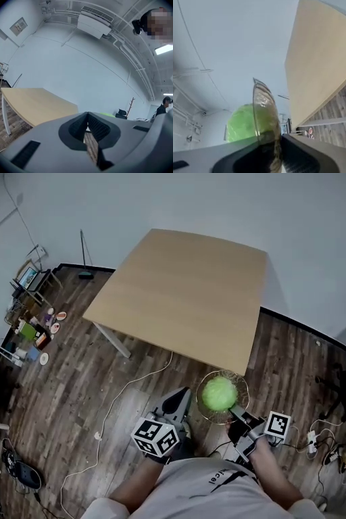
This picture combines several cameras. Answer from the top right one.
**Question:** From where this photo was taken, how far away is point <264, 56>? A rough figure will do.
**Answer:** 142 cm.

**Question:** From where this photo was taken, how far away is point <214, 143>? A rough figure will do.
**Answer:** 270 cm.

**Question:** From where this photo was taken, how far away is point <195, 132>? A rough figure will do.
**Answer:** 263 cm.

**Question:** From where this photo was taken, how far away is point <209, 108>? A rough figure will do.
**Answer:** 310 cm.

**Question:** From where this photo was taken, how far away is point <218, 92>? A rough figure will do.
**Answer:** 229 cm.

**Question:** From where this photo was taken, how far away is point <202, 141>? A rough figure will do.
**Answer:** 271 cm.

